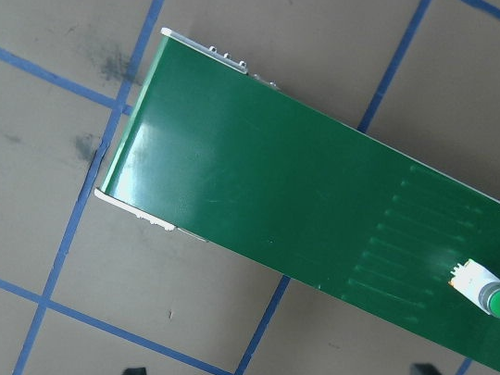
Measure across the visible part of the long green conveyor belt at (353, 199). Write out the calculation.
Actual span ≈ 14.7 cm
Opposite edges: (315, 286), (379, 143)
Span in pixels = √((379 - 315)² + (286 - 143)²) = 157 px
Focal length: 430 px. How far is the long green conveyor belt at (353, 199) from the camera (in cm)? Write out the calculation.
Depth = focal length × actual span / span in pixels = 430 × 14.7 / 157 = 40.3 cm
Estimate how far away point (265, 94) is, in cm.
37.6
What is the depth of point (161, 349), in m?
0.503
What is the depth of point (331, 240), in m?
0.404
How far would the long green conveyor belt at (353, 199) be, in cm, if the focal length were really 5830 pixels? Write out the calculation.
Depth = focal length × actual span / span in pixels = 5830 × 14.7 / 157 = 545.9 cm
